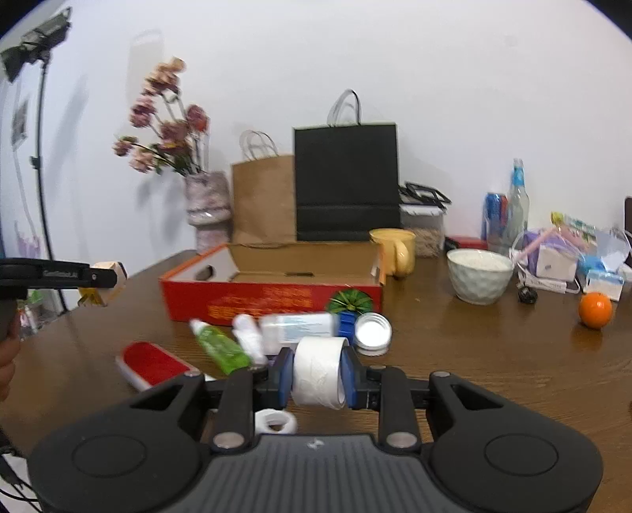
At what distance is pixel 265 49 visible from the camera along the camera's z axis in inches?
25.92

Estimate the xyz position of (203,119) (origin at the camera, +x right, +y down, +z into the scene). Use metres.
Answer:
(-0.282, -0.408, 0.605)

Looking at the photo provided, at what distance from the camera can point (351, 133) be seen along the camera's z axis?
24.48 inches

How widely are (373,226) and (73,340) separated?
26.76 inches

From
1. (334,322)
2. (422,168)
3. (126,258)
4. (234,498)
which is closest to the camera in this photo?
(234,498)

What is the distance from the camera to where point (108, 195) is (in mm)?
965

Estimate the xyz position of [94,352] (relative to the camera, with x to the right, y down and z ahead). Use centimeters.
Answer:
(-33.8, 10.3, 34.3)

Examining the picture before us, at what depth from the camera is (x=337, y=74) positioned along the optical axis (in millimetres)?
657

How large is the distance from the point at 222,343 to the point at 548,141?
943mm

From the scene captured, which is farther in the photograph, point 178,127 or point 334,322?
point 178,127

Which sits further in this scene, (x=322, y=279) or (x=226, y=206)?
(x=226, y=206)

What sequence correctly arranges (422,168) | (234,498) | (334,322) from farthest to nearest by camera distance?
(422,168) > (334,322) > (234,498)

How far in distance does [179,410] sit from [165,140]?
0.765 m

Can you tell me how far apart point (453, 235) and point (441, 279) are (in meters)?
0.284

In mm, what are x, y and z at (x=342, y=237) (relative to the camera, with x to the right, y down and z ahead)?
(61, -114, 711)

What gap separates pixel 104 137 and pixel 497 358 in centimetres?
143.2

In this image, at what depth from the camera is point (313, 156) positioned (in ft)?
2.173

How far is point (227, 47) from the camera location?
671 mm

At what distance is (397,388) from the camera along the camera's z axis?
8.2cm

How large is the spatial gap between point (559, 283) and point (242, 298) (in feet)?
1.921

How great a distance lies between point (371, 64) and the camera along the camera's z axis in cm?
62.5

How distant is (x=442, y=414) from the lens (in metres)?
0.071
